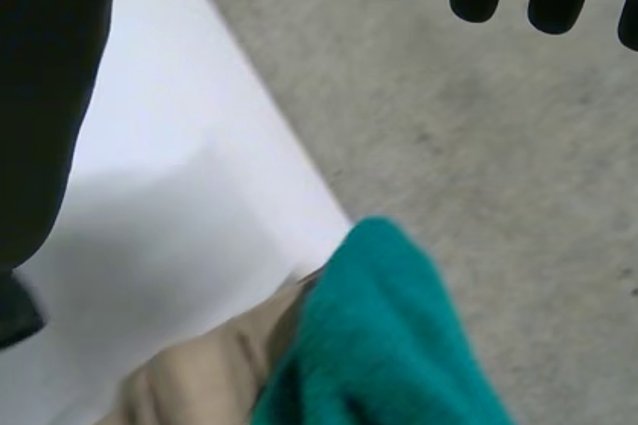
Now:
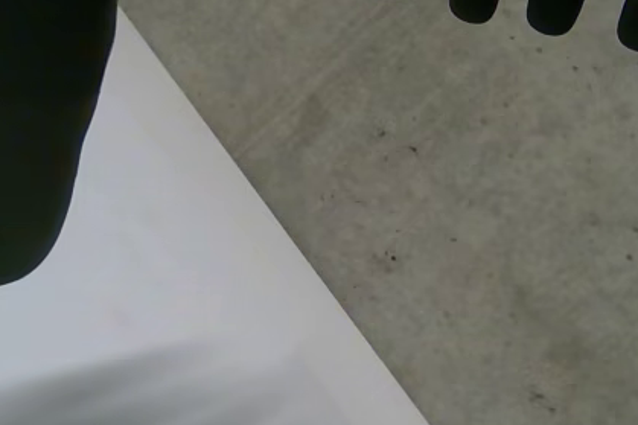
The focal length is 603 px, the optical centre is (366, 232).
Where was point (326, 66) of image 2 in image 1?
out of view
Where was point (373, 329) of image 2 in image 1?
[257, 50]
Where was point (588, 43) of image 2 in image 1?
out of view
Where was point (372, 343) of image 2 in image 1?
[254, 65]
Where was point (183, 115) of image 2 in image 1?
out of view
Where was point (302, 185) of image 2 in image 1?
out of view
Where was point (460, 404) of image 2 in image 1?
[343, 139]
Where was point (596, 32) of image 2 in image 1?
out of view
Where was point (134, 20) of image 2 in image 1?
out of view
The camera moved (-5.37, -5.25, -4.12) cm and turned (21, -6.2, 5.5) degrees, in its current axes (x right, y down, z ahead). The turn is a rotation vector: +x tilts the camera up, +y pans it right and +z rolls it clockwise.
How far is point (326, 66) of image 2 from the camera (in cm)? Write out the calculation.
Same point in image 1: out of view, so can't triangulate
Depth ≈ 67.2 cm
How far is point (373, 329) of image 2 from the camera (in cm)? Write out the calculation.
Same point in image 1: (257, 50)
Lens distortion: small
Without the rotation = (257, 50) rotated by (-21, 6.2, -5.5) degrees = (321, 285)
Disparity in x = 321 - 373 = -52 px
Pixels from centre = 321 - 366 = -45 px
Depth = (focal length × move right - pixels from centre × move ahead) / disparity = (603 × (-5.37) - (-45) × (-4.12)) / (-52) = (-3238.11 - 185.4) / (-52) = -3423.51 / (-52) = 65.8 cm
